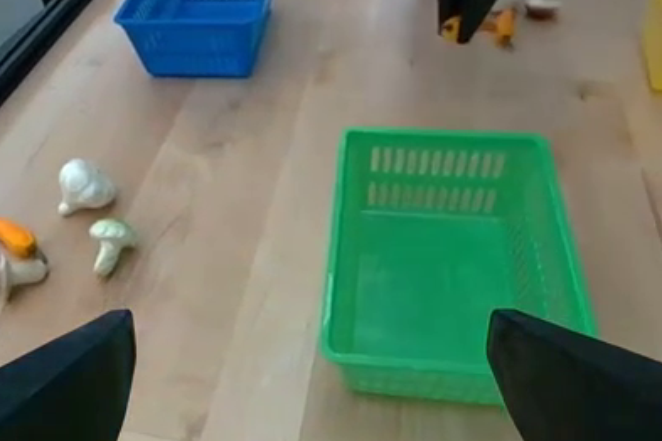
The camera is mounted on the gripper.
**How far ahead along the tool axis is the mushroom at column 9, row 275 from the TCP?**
20.1 cm

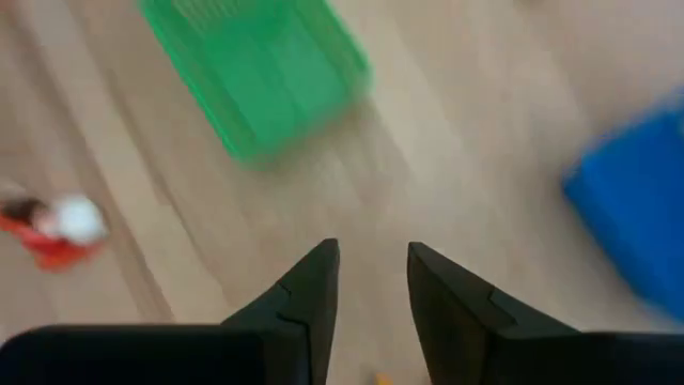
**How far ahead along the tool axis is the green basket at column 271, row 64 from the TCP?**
21.6 cm

